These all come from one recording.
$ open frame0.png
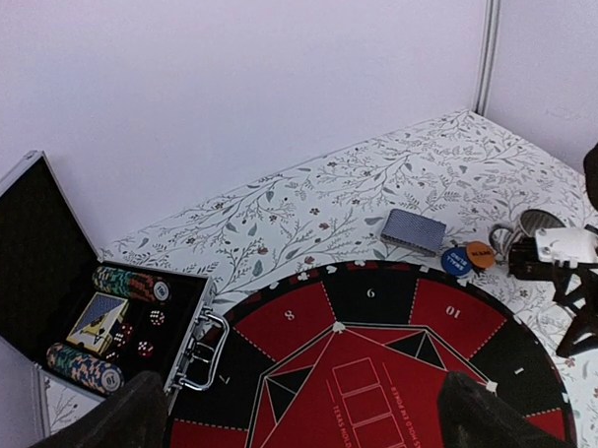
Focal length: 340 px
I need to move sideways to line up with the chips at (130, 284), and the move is 237mm to the left.
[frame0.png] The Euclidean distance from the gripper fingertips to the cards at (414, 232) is 416mm.
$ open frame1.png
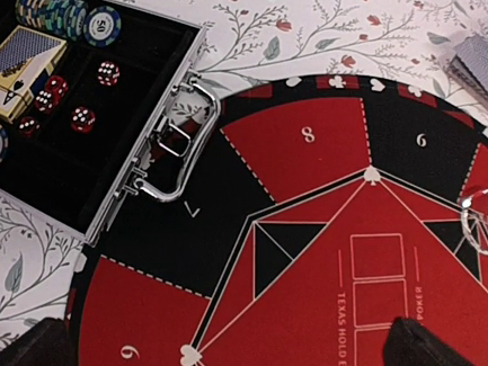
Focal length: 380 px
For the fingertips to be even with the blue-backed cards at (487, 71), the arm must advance 275mm.
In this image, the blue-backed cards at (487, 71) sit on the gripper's right.
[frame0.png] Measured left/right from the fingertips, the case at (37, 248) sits 344mm to the left.
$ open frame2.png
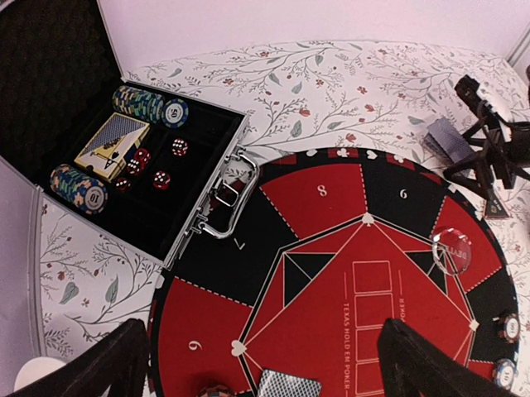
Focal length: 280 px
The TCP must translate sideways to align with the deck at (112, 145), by 188mm to the left.
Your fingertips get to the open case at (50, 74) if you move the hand 241mm to the left, 108mm up and 210mm forward.
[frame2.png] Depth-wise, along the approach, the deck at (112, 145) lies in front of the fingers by 247mm.
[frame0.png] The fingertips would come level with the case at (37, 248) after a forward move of 236mm.
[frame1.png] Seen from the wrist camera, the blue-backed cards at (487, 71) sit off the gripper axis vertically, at 18mm up.
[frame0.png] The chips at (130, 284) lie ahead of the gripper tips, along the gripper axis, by 283mm.
